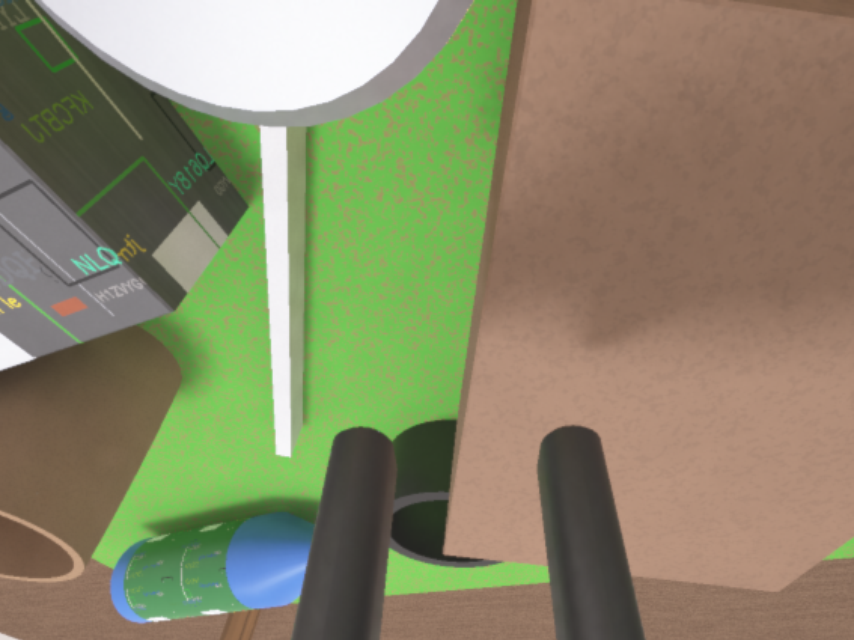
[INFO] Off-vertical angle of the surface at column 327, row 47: 90°
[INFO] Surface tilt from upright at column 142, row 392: 4°
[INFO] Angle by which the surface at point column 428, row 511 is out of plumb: 0°
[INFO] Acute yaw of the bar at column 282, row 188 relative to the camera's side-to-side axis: 80°
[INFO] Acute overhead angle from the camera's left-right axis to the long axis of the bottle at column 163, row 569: 28°
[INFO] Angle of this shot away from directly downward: 42°
